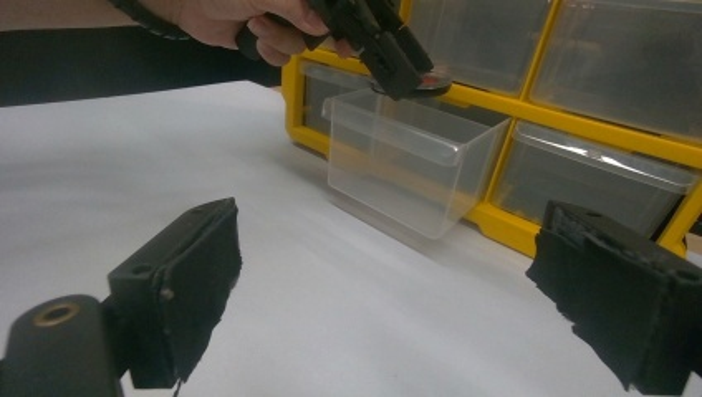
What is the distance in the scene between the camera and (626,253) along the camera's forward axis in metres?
0.06

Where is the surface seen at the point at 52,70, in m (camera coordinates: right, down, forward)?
(-0.406, -0.174, 0.486)

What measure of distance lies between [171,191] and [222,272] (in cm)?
28.9

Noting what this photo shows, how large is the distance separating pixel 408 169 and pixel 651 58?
6.61 inches

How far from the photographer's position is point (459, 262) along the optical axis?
11.52 inches

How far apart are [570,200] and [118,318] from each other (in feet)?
1.02

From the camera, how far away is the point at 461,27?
0.29 metres

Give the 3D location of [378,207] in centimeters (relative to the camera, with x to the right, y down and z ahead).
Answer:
(2.3, 0.8, 30.3)

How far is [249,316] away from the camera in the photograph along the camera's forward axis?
0.734 feet

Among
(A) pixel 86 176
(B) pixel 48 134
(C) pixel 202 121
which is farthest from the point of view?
(C) pixel 202 121

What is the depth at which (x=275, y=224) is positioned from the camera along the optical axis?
0.31 metres

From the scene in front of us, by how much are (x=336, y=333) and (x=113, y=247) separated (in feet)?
0.58

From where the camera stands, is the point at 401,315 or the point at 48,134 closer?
the point at 401,315

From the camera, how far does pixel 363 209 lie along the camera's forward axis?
346 millimetres

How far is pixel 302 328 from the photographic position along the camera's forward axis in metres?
0.22

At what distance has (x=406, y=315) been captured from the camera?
9.40 inches

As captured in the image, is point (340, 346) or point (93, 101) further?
point (93, 101)

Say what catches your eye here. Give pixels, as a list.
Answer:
- clear plastic drawer (406, 162)
